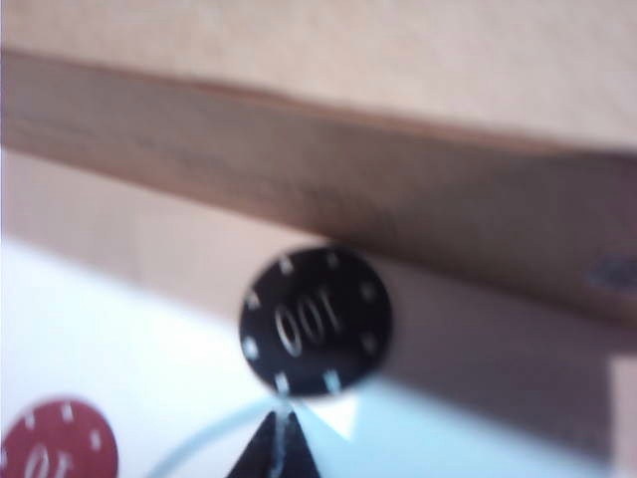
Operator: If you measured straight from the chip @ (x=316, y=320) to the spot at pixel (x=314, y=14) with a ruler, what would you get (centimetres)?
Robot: 7.3
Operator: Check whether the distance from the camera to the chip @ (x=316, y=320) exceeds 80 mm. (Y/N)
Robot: Y
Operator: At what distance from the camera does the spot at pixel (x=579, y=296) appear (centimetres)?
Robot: 8.1
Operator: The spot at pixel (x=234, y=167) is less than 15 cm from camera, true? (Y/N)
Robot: Y
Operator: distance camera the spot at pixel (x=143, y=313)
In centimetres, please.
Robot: 12.4
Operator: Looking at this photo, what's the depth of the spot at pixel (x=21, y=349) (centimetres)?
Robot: 13.2
